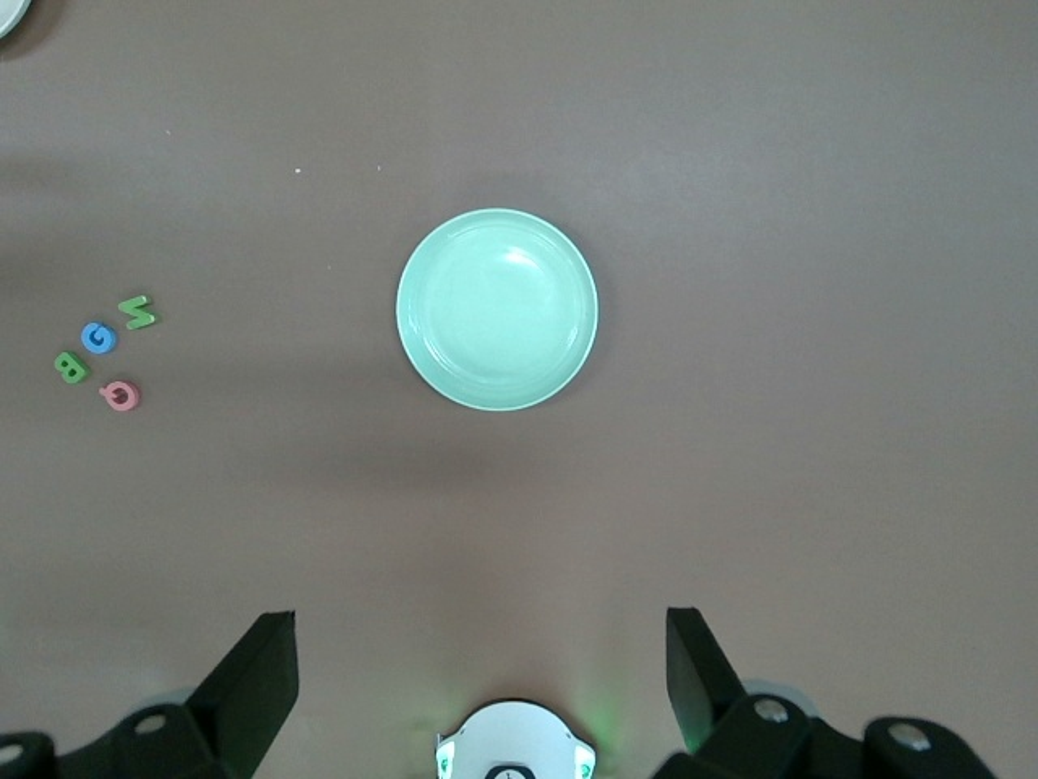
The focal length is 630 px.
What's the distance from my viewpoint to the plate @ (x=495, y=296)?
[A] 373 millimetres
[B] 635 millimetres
B

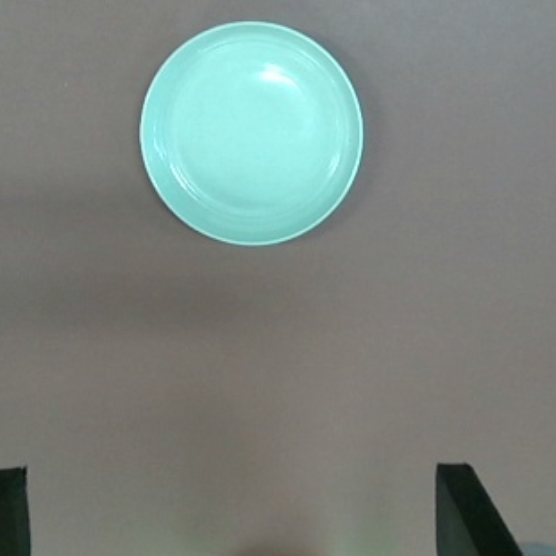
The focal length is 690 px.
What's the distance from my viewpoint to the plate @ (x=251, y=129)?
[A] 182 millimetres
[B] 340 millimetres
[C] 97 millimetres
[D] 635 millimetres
D

